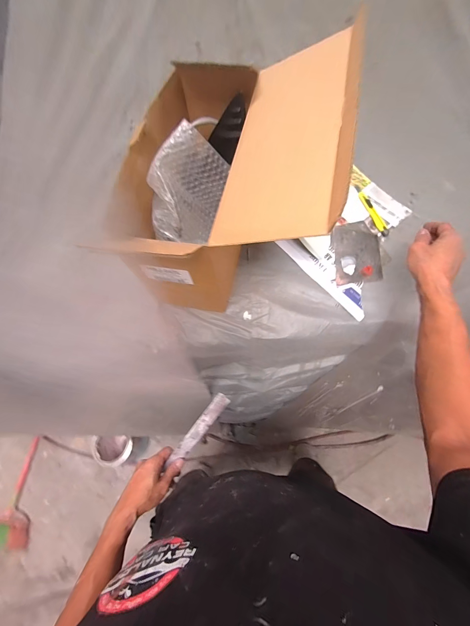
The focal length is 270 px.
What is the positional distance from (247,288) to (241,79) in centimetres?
37.0

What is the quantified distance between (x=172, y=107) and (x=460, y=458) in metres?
0.665

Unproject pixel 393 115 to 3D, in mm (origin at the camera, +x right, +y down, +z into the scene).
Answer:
(384, -479, 648)

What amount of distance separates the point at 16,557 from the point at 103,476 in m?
0.502

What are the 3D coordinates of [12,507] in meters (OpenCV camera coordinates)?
(-1.065, 0.931, 1.281)

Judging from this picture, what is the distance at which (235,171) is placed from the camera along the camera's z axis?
0.372m

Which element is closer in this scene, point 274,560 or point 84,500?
point 274,560

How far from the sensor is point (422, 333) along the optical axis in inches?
15.51

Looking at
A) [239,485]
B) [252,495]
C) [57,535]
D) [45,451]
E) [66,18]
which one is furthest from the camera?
[45,451]

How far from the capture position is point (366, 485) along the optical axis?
120.8 cm

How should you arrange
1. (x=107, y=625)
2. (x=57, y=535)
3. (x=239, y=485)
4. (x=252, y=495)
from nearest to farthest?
(x=107, y=625) → (x=252, y=495) → (x=239, y=485) → (x=57, y=535)

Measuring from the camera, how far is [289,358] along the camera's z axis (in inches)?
23.49

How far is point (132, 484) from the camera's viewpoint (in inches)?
18.79

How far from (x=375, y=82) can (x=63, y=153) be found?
2.494 ft

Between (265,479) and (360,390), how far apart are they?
0.573m

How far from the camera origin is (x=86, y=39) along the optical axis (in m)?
0.618

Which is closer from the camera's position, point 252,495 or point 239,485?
point 252,495

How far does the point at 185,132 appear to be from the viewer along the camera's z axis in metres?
0.357

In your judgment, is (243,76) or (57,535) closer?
(243,76)

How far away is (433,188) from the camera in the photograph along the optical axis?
0.637 meters

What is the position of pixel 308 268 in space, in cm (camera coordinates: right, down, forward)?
(15.7, -9.6, 57.4)

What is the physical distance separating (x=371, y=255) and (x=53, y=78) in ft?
2.763

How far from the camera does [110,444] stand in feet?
4.233
